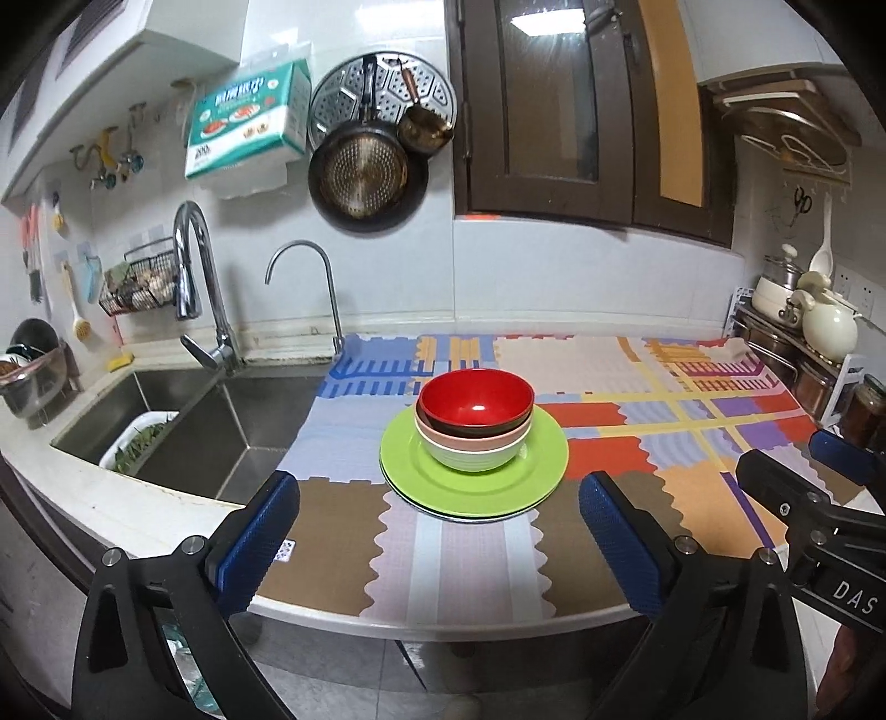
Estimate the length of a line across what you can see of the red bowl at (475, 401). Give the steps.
Real size: about 11.9 cm
Edge pixels: (417, 402), (533, 402)
Size in pixels = 533 - 417 = 116 px
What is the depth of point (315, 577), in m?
0.255
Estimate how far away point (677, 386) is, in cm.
50.9
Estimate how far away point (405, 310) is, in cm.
67.9
